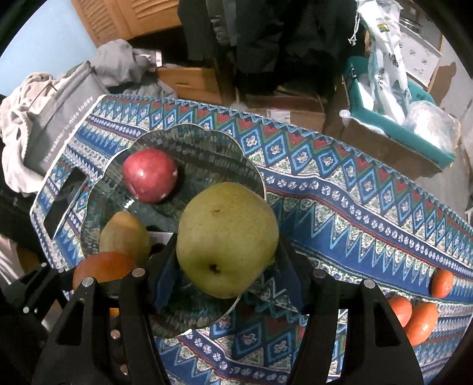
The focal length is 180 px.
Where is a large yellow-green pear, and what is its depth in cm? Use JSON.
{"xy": [229, 230], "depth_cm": 8.3}
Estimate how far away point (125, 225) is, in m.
0.176
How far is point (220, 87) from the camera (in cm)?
66.6
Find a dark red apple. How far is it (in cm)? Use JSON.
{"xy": [150, 171], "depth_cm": 19.2}
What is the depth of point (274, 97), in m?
0.589
